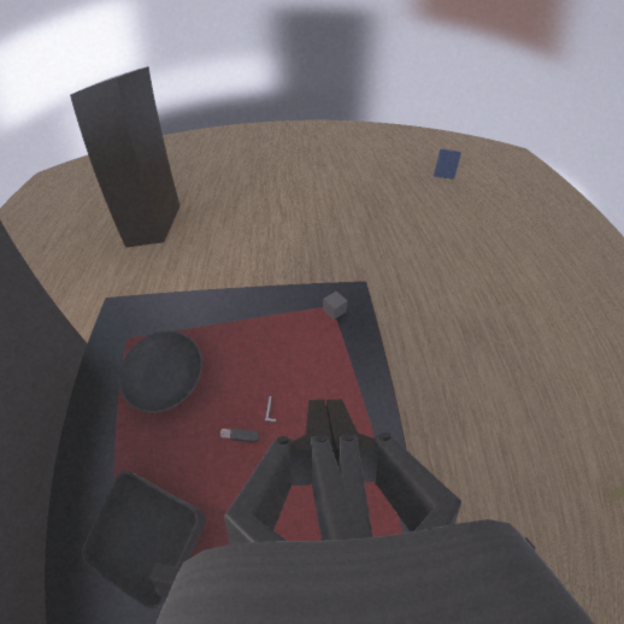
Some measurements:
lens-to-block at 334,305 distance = 525 millimeters
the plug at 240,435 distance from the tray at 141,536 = 213 millimeters
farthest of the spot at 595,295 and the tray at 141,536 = the spot at 595,295
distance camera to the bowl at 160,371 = 461 millimeters
